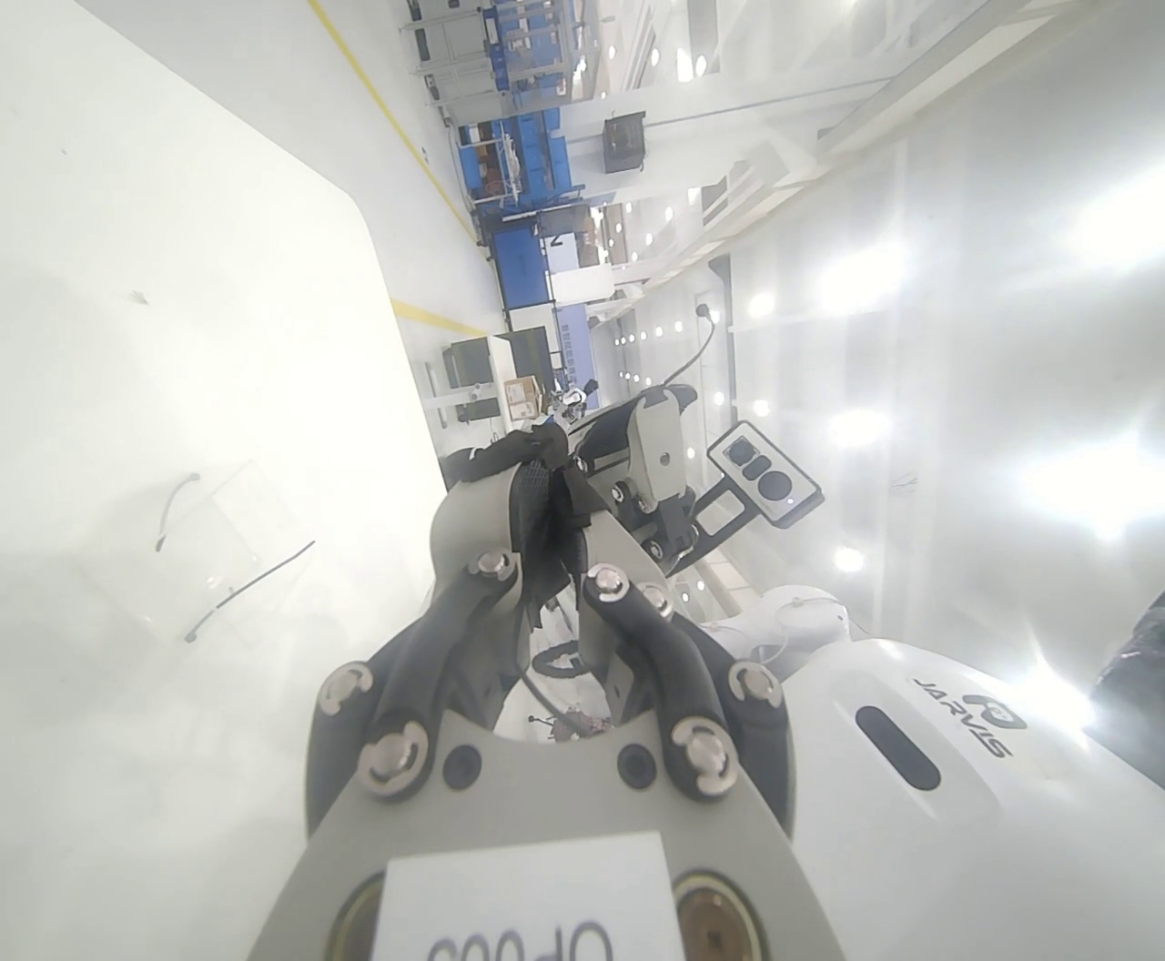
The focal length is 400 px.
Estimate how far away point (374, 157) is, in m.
2.46
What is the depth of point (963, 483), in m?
3.52
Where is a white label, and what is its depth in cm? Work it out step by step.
Pixel: (592, 899)
Edge pixels: (383, 896), (672, 896)
Apparent size = 672 − 383 = 289 px
Physical size ≈ 3.4 cm
Distance = focal length × physical size ÷ apparent size = 400 × 3.4 ÷ 289 = 4.7 cm
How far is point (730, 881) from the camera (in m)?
0.05
